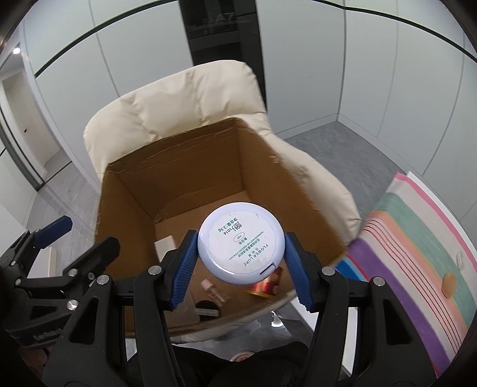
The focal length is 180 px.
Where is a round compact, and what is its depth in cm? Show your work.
Pixel: (241, 243)
Edges: (197, 243), (284, 243)
Size in the image = 284 - 197 = 87 px
Real size ≈ 5.5 cm
Distance = focal length · real size / size in the image = 180 · 5.5 / 87 = 11.4 cm
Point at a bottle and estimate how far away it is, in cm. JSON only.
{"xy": [219, 297], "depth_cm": 31.6}
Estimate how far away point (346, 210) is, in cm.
30.8
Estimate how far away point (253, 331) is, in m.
0.568
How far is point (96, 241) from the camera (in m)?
0.186
